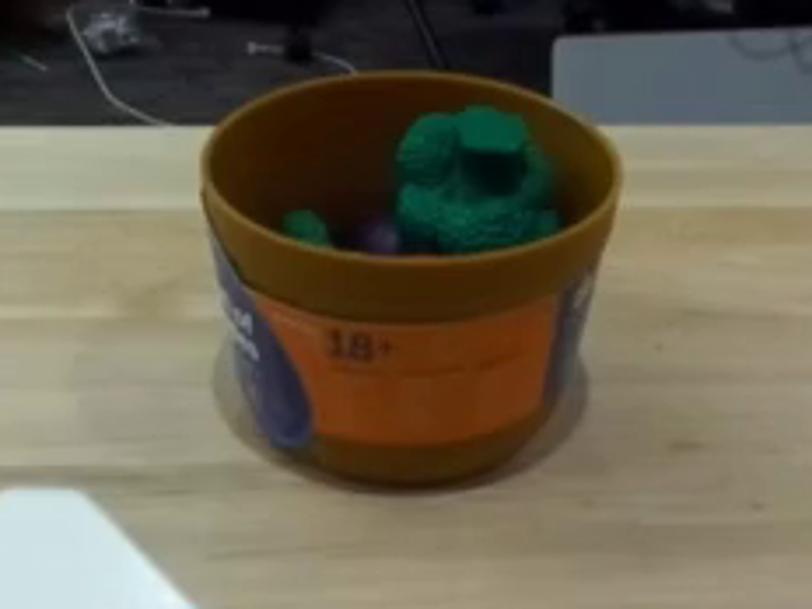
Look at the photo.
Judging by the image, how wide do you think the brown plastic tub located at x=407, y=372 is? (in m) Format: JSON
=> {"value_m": 0.118}
